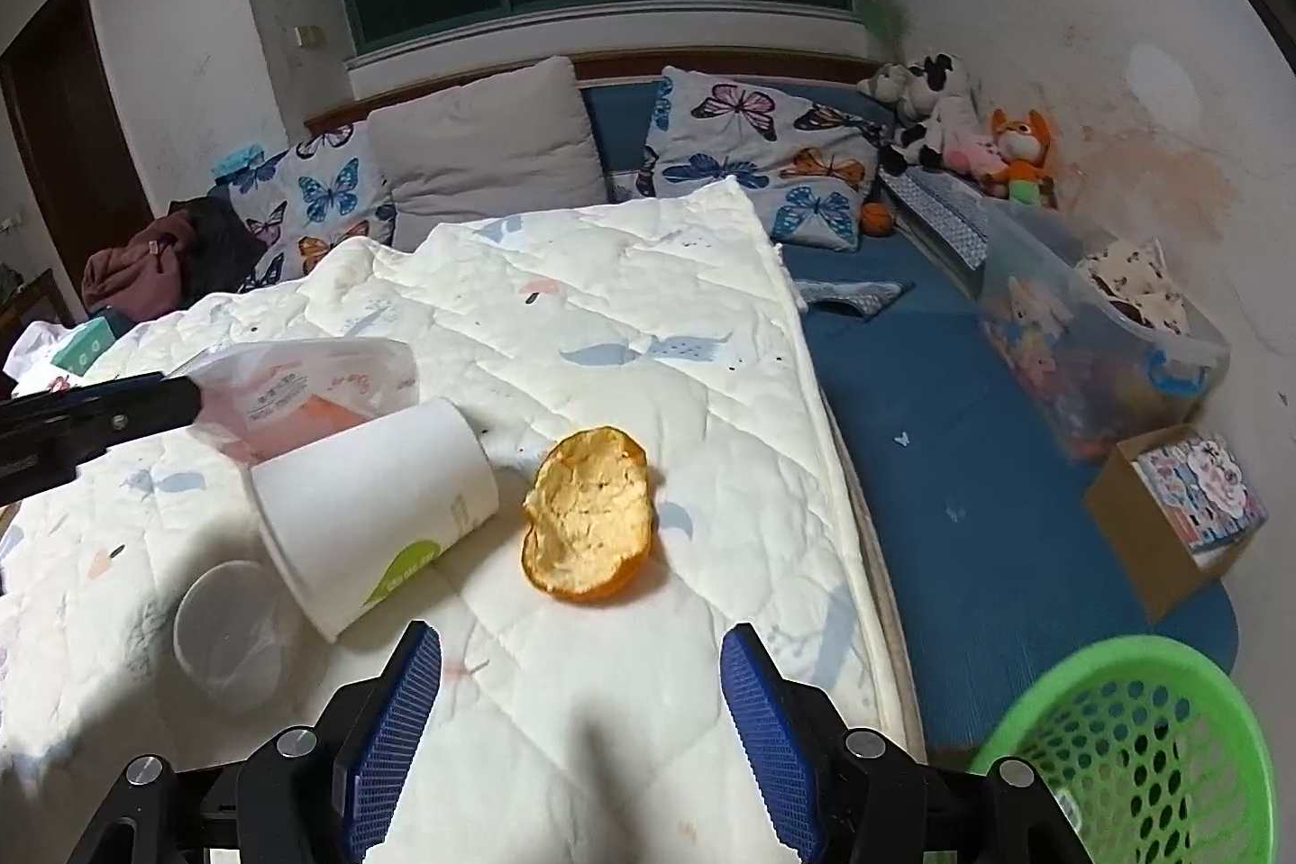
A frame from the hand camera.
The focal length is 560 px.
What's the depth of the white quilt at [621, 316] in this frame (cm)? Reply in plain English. The picture puts the white quilt at a depth of 32.8 centimeters.
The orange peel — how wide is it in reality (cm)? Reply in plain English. The orange peel has a width of 5.0 centimeters.
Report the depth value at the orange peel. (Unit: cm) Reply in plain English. From where the picture was taken, the orange peel is about 20.1 centimeters away.
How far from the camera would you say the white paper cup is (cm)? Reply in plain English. The camera sees the white paper cup at a depth of 17.8 centimeters.
